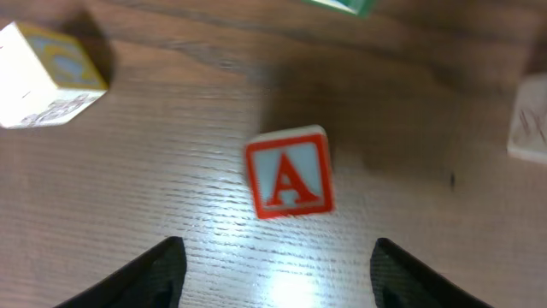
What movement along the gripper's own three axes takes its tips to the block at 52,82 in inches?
Left by 3.4 in, up by 2.0 in, forward by 1.4 in
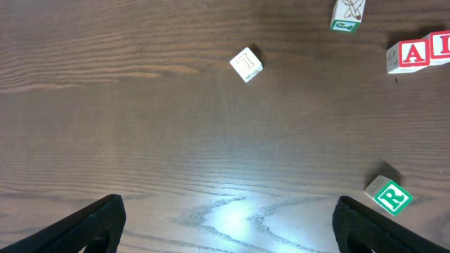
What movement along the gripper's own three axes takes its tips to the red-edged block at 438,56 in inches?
Right by 9.0 in, up by 1.3 in, forward by 7.2 in
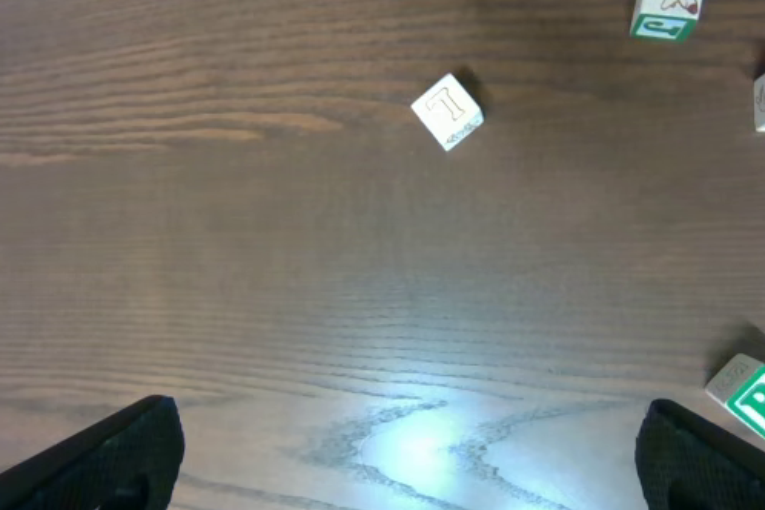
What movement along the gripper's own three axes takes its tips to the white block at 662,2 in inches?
Right by 5.4 in, up by 2.9 in, forward by 8.8 in
